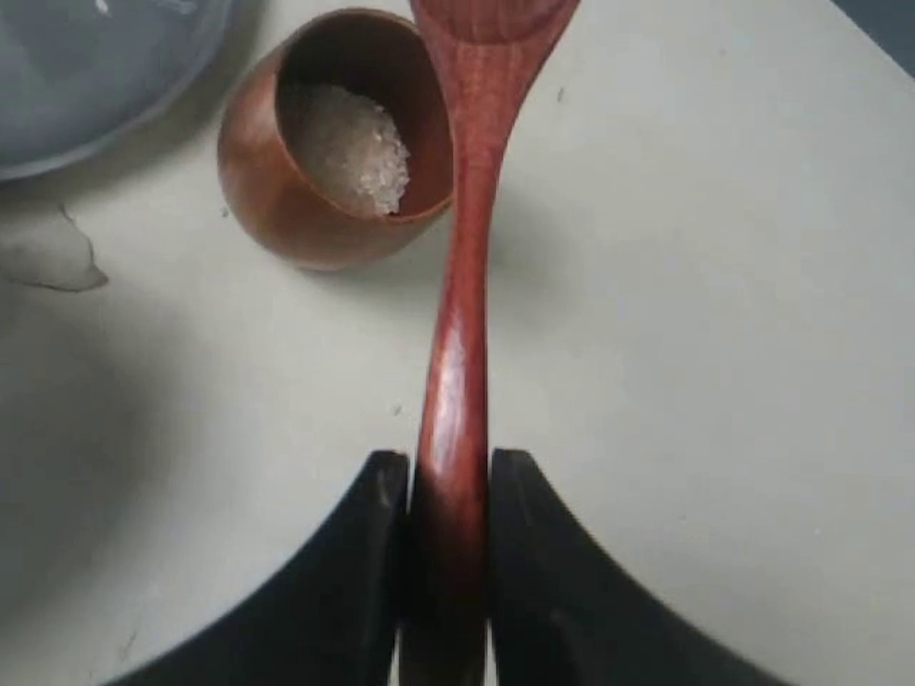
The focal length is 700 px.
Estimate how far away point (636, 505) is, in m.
0.328
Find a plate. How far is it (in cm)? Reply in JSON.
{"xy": [90, 67], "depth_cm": 24.0}
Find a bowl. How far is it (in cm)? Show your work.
Pixel: (369, 53)
Edge pixels: (299, 29), (366, 262)
Apparent span = sqrt((366 - 299)**2 + (262 - 29)**2) = 242 px
Actual span ~ 7.2 cm
Distance from the camera = focal length * actual span / apparent span = 700 * 7.2 / 242 = 20.8 cm
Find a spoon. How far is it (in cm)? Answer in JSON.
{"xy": [491, 46], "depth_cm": 12.9}
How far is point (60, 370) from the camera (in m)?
0.228
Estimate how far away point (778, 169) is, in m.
0.402
